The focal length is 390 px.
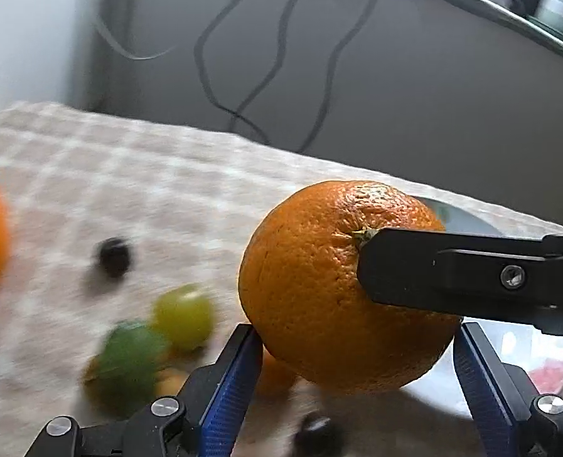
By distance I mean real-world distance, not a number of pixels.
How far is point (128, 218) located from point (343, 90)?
1.437 feet

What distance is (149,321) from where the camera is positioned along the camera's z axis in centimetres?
18.5

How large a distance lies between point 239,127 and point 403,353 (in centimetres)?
55.9

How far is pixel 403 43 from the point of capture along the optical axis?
51.2 centimetres

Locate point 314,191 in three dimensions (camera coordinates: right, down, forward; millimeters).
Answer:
(10, -11, 120)

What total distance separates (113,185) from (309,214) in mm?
206

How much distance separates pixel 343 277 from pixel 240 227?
171 millimetres

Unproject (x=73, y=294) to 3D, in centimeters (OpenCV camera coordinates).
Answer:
(-12.1, 3.6, 19.6)

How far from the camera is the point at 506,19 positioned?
46.2cm

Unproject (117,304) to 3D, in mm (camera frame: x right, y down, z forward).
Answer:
(-94, 41, 201)

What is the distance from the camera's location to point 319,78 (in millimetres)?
558

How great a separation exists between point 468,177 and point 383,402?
0.600m

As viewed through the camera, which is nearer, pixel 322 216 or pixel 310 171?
pixel 322 216

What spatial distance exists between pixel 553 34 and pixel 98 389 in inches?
30.42

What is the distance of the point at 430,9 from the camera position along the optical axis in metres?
0.472

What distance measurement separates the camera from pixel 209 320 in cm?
18.8

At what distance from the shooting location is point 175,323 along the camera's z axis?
0.591 ft

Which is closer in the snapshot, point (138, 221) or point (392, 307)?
point (392, 307)

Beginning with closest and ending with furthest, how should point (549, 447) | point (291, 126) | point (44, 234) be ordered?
point (549, 447) < point (44, 234) < point (291, 126)

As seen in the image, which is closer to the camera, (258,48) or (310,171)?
(310,171)

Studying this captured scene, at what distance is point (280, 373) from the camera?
0.167m

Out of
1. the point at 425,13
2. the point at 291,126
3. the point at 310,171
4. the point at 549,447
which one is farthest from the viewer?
the point at 291,126

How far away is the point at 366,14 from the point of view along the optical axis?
48.4 cm
